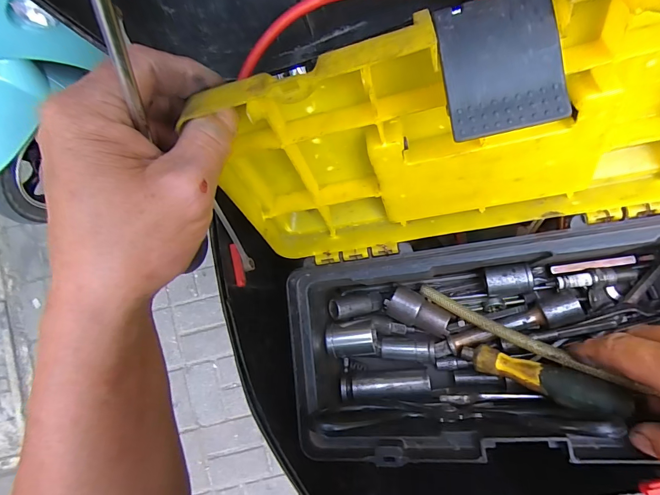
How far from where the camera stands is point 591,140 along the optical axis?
203 millimetres

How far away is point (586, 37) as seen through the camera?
173 millimetres

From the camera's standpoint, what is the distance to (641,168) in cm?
23.2

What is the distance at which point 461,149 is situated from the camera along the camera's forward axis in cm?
21.3

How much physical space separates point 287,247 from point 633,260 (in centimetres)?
27.5

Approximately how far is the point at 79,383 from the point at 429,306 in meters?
0.250

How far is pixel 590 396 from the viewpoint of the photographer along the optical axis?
0.800 ft

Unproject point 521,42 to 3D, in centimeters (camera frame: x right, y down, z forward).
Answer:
(7.6, -8.1, 14.5)

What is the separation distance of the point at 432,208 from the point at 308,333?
0.138m

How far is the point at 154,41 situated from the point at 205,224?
0.175 metres

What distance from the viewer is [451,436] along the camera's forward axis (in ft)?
0.842

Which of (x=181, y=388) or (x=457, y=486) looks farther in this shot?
(x=181, y=388)

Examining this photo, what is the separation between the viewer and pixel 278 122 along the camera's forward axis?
203 mm

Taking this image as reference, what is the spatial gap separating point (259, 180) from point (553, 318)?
0.247 meters

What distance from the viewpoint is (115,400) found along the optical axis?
6.80 inches

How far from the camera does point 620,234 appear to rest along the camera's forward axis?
0.240m

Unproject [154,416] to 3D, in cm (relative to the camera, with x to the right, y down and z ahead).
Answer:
(-9.5, 9.2, 19.8)

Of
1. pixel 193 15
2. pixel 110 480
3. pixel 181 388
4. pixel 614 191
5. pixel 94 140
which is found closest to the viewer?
pixel 94 140

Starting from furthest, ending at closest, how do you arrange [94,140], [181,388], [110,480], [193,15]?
[181,388] → [193,15] → [110,480] → [94,140]

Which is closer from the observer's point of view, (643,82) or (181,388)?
(643,82)

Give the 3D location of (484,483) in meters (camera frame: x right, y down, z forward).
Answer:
(0.122, 0.187, 0.291)

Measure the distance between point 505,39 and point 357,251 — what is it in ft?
0.536

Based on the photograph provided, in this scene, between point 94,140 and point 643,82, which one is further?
point 643,82
